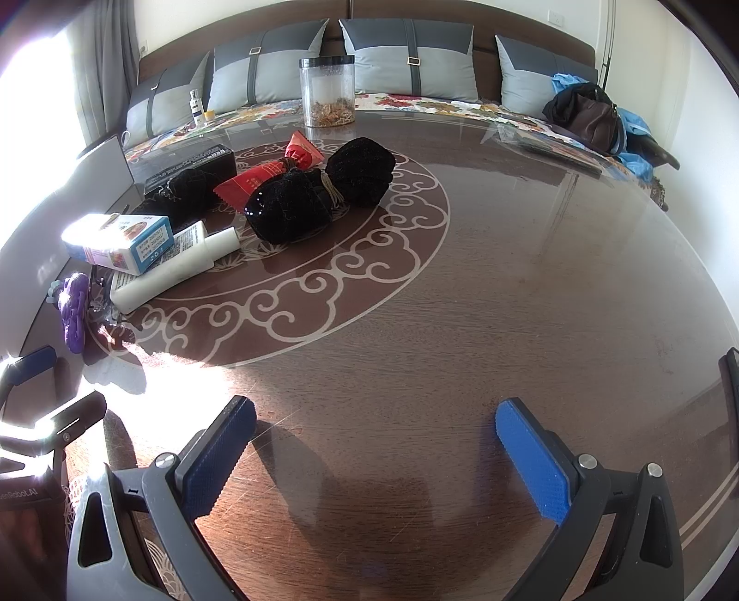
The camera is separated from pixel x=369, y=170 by 179 millimeters.
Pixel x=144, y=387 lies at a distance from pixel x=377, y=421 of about 127 millimeters.
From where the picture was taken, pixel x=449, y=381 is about 122 millimeters away.
